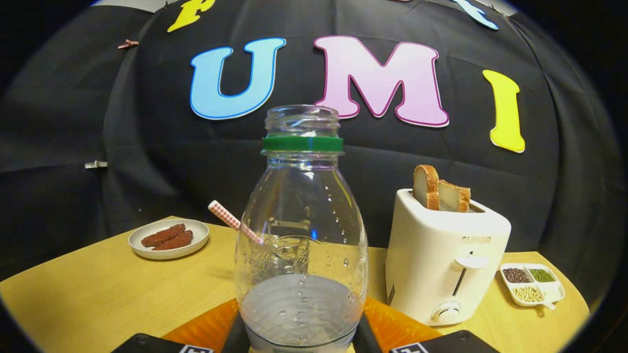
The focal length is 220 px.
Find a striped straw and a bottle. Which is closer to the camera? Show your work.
Striped straw: at (216, 208), depth ≈ 25.2 cm
Bottle: at (301, 252), depth ≈ 8.3 cm
Comparison: 8.3 < 25.2
Closer: bottle
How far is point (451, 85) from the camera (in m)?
0.386
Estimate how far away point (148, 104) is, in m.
0.632
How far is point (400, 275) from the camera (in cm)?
22.0
